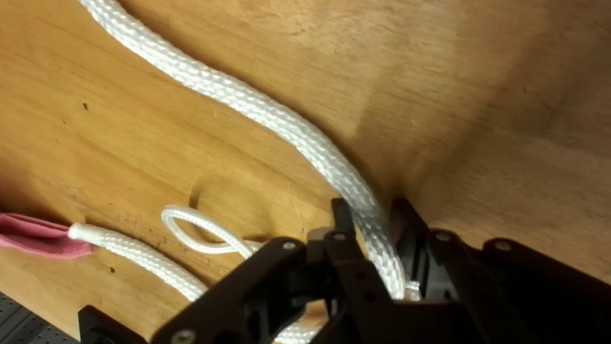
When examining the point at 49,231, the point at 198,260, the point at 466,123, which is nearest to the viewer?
the point at 466,123

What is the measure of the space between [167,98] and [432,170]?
5.75 inches

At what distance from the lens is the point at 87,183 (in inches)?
10.15

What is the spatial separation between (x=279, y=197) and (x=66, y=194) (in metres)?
0.188

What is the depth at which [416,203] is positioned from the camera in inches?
6.65

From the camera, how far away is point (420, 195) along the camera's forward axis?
0.545ft

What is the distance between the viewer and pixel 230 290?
0.098 metres

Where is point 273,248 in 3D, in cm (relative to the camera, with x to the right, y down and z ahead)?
(-1.1, 2.5, 11.8)

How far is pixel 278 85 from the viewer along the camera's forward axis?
0.552ft

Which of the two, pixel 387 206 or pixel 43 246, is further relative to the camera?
pixel 43 246

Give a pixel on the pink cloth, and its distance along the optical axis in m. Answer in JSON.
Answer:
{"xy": [37, 236], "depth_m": 0.290}

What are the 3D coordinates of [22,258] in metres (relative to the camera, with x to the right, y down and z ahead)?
(-0.283, 0.084, 0.349)

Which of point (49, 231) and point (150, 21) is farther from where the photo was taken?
point (49, 231)

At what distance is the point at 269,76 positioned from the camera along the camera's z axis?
0.168 meters

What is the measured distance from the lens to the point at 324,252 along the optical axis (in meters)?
0.123

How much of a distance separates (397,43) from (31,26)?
0.706 ft

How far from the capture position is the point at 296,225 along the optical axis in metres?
0.202

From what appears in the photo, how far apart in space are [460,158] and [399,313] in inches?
3.60
